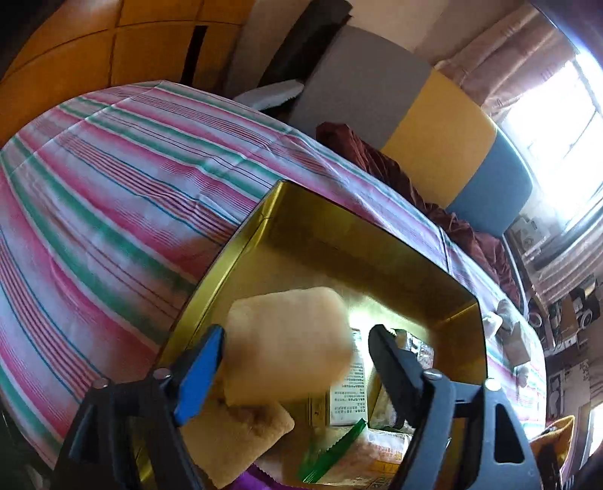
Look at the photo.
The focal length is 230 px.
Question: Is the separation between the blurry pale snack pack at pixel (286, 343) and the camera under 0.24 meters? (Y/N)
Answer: Y

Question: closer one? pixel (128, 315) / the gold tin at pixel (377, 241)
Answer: Pixel (128, 315), by the look of it.

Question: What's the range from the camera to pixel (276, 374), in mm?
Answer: 97 millimeters, roughly.

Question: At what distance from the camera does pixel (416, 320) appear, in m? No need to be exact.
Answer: 0.23 meters.

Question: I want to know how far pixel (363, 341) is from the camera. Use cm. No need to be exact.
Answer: Maybe 19 centimeters.

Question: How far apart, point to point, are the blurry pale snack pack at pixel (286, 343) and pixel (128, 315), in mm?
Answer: That's roughly 122 millimeters.

